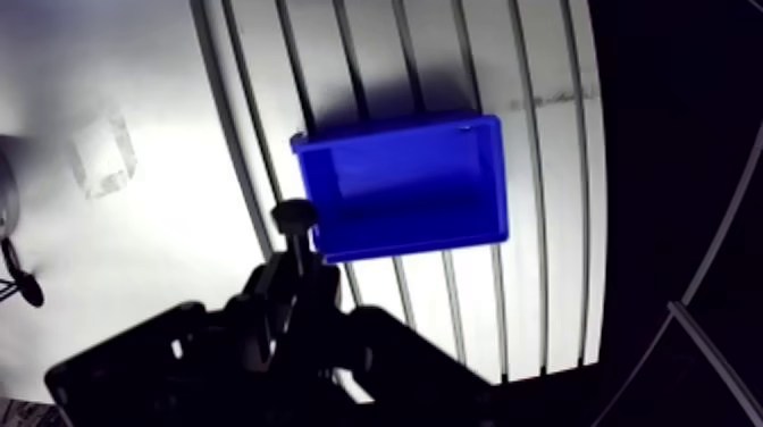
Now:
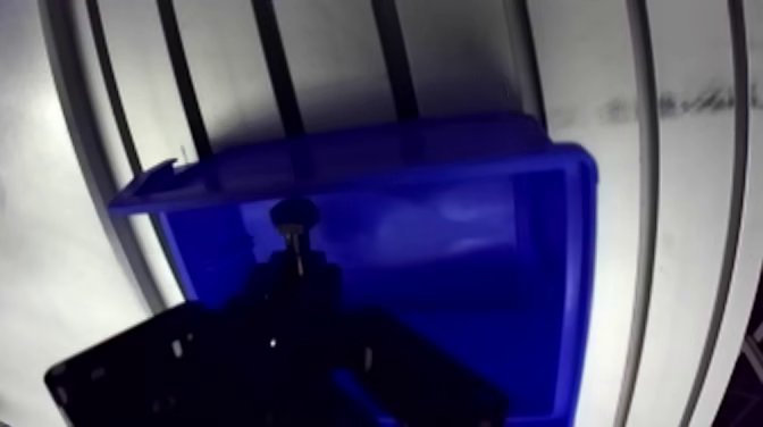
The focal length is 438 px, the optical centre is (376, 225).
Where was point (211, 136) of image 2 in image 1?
[316, 121]
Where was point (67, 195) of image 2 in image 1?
[205, 159]
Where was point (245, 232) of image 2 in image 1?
[333, 172]
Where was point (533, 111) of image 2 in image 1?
[475, 107]
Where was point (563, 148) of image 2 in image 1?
[488, 116]
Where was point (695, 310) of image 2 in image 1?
[571, 203]
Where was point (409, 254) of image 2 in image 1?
[420, 178]
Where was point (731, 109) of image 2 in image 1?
[573, 100]
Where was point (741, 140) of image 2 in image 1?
[582, 114]
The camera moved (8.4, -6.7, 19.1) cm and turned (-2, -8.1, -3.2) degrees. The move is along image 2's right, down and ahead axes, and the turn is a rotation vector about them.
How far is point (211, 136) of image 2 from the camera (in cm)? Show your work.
In image 1: (316, 121)
Lens distortion: too large to triangulate
Depth by eye ≈ 19.3 cm
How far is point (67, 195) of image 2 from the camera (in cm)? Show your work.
In image 1: (205, 159)
Lens distortion: too large to triangulate
Depth by eye ≈ 21.3 cm
